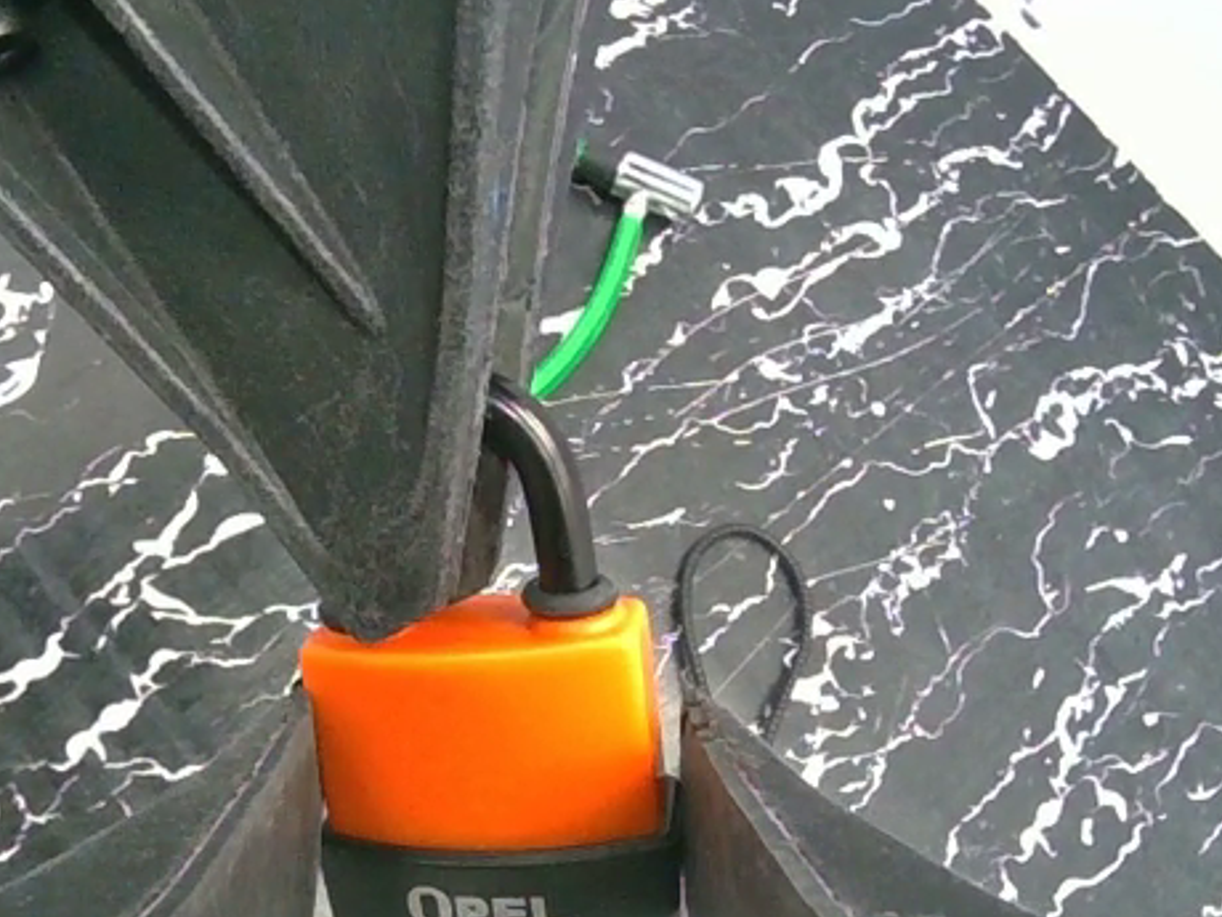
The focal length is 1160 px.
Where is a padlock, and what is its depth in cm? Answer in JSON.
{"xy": [495, 790], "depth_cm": 13.4}
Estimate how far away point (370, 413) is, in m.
0.12
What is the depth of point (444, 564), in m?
0.13
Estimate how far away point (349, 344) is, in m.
0.12
